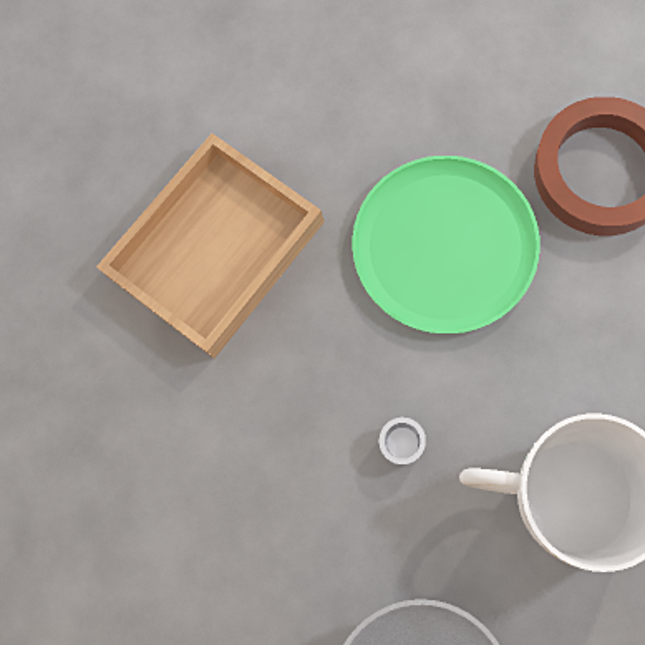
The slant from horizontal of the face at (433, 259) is 0°.
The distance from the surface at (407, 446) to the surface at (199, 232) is 227 mm.
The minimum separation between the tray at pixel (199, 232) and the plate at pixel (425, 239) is 25 mm.
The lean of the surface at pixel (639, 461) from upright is 5°.
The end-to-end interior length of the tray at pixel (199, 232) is 120 mm.
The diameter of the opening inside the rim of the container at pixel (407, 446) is 25 mm.
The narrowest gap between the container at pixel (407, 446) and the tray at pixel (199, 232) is 134 mm.
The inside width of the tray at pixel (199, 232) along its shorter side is 94 mm.
